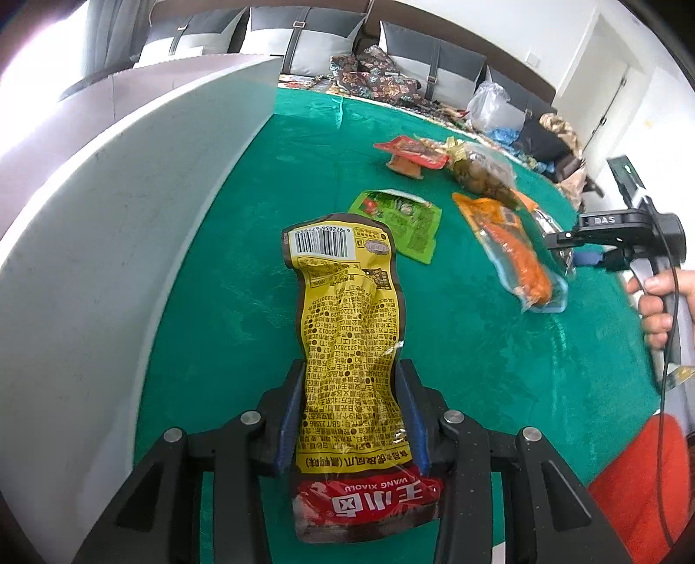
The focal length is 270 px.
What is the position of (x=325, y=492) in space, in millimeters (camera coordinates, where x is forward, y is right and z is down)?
(76, -9, 69)

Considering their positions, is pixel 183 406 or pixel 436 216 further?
pixel 436 216

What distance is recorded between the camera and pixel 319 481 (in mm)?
79

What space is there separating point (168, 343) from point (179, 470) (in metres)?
0.083

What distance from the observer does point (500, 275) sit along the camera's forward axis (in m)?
0.214

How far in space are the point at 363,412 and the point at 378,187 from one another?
0.694ft

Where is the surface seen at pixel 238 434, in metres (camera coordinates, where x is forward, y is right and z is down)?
(0.066, -0.033, 0.040)

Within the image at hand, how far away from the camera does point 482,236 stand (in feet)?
0.788

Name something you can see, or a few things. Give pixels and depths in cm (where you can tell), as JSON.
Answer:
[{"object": "long yellow pouch", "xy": [348, 321], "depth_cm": 11.6}, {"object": "white wall panel", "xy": [109, 226]}]

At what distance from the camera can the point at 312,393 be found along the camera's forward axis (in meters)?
0.102

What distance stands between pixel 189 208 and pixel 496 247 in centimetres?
26.1

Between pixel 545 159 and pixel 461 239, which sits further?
pixel 545 159

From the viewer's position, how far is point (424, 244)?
0.659ft

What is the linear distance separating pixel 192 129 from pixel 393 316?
150mm

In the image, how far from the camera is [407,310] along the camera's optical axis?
16.4cm

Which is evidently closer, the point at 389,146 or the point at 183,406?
the point at 183,406

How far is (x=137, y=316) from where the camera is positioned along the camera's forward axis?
9.5 cm

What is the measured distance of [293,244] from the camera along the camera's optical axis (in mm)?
135
